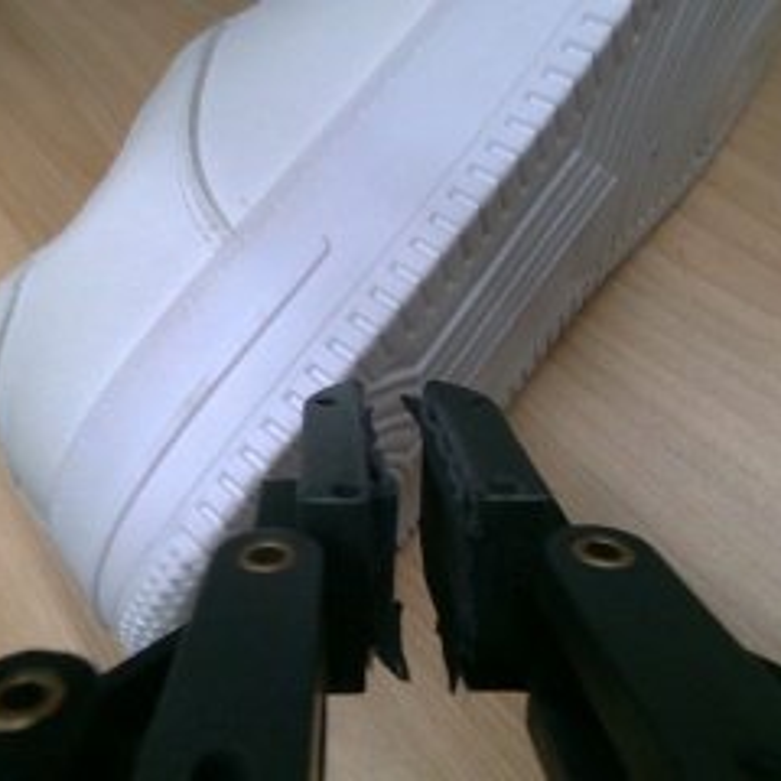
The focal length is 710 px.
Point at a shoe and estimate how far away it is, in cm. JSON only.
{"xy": [405, 164], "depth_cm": 11.6}
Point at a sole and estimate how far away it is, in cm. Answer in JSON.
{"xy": [424, 284], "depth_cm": 11.1}
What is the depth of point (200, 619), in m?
0.061
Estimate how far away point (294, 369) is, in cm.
11.0
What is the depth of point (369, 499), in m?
0.075
